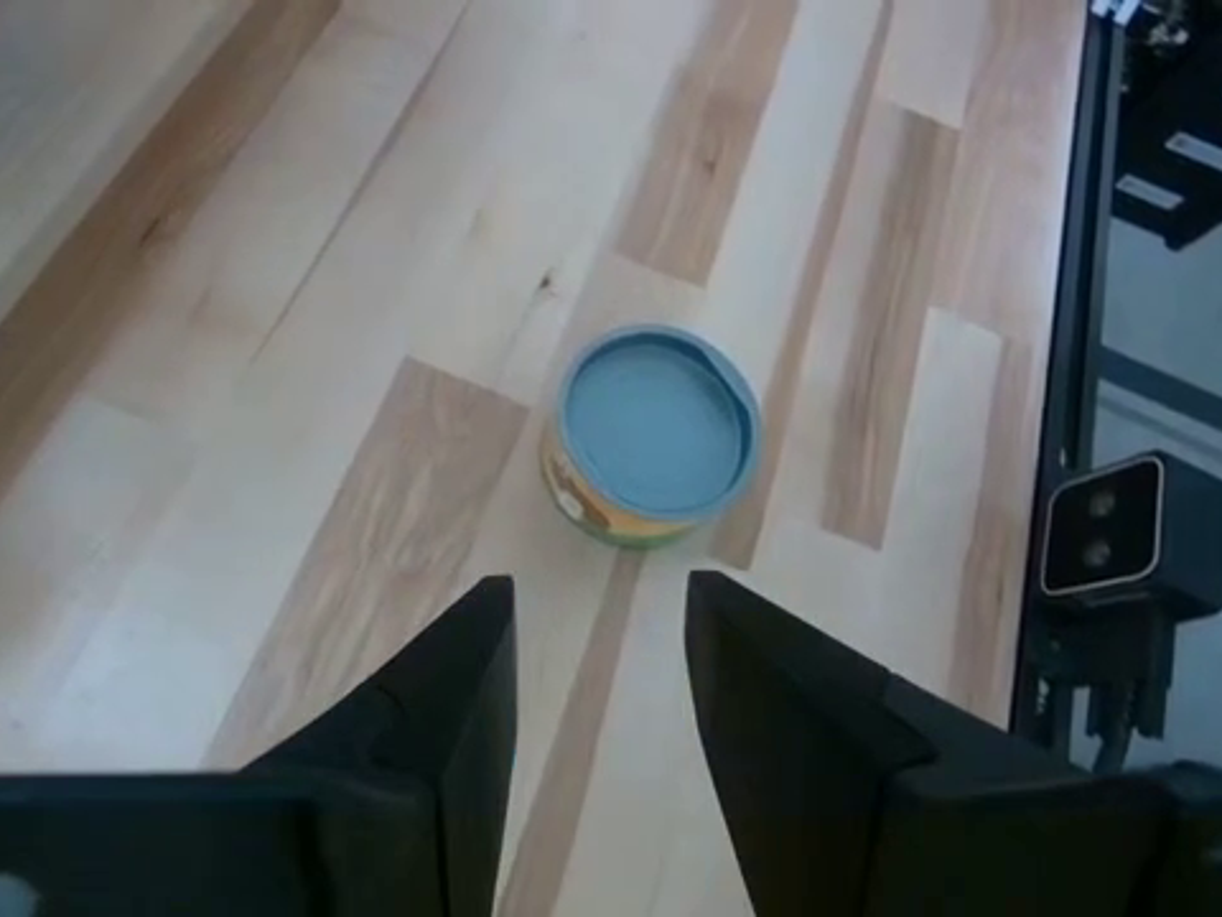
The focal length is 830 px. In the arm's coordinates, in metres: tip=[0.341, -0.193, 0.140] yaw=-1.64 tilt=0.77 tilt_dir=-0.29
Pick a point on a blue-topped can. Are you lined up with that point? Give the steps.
Blue-topped can: at (650, 444)
Going straight down, the gripper lands at: (455, 722)
Gap right in the picture ≈ 0.054 m
Gap up in the picture ≈ 0.081 m
Picture right, in the arm's axes = (cos(yaw), sin(yaw)) = (cos(-1.64), sin(-1.64)) = (-0.069, -0.998)
Picture up, in the arm's axes = (-sin(yaw), cos(yaw)) = (0.998, -0.069)
Move = gap right × picture right + gap up × picture up = 0.054 × (-0.069, -0.998) + 0.081 × (0.998, -0.069) = (0.077, -0.059) m
Goal = tip + move = (0.341, -0.193) + (0.077, -0.059) = (0.418, -0.252) m
Distance to move = √(0.077² + (-0.059)²) = 0.097 m
Lined up (within 0.02 m)? 0.097 ≥ 0.02, so no
